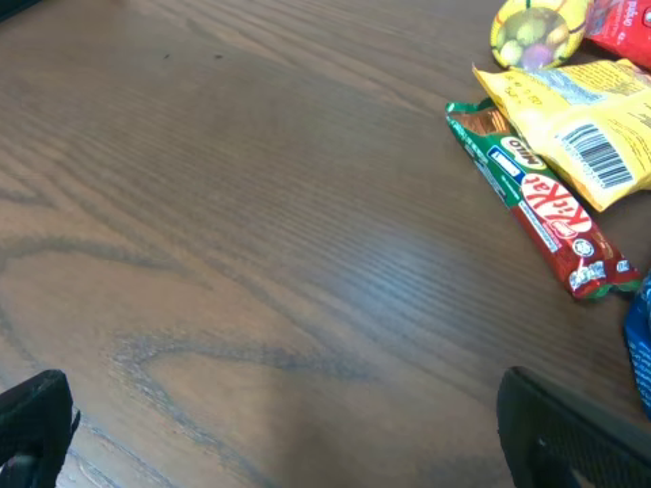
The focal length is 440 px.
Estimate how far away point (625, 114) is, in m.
0.23
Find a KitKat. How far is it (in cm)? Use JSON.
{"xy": [540, 197], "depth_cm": 22.6}
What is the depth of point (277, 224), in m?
0.24
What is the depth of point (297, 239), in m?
0.23
